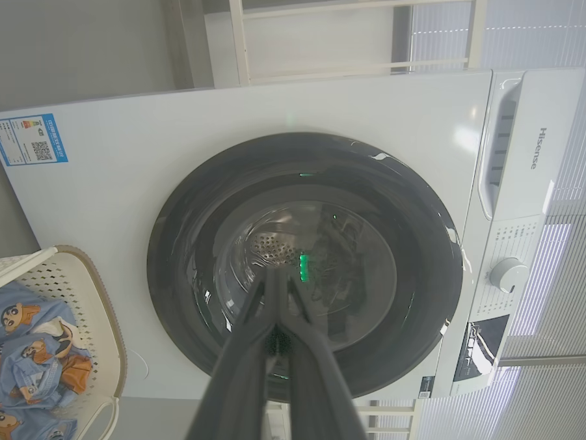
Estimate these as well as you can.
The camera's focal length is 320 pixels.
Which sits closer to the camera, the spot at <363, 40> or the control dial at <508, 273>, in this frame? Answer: the control dial at <508, 273>
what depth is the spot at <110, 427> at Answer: about 46.5 cm
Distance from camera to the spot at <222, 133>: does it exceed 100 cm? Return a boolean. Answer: false
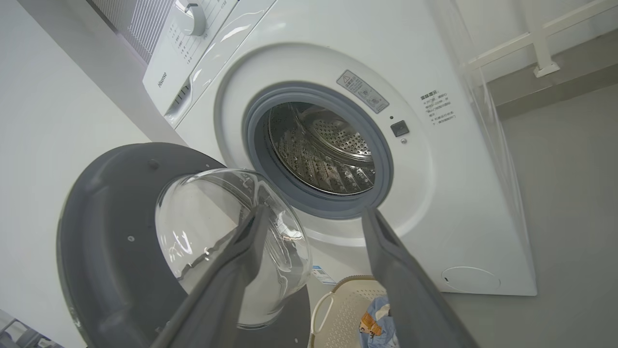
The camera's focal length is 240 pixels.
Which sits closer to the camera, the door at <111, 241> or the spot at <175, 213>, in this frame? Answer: the door at <111, 241>
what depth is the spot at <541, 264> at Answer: about 47.0 cm
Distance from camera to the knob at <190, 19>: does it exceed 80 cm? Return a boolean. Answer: false
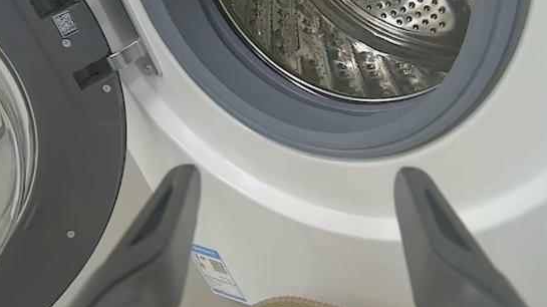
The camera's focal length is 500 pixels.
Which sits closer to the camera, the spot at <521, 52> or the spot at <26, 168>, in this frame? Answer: the spot at <521, 52>
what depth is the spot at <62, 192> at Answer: about 44.9 cm
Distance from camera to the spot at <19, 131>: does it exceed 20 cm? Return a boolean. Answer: true
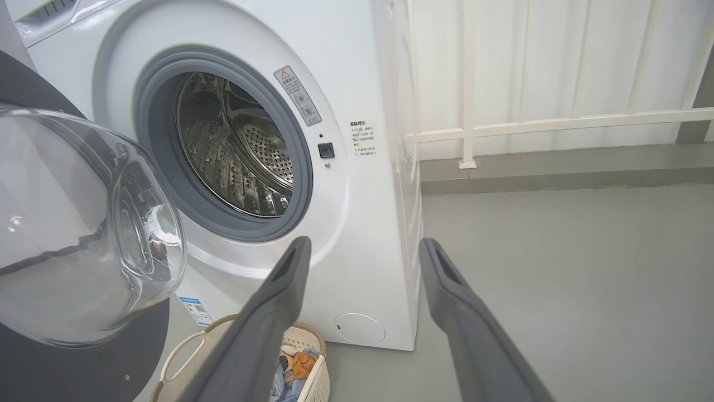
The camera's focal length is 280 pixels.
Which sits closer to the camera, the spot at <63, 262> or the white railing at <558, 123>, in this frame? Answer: the spot at <63, 262>
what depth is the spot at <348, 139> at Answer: about 34.3 cm
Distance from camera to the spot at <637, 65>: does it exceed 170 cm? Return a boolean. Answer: false
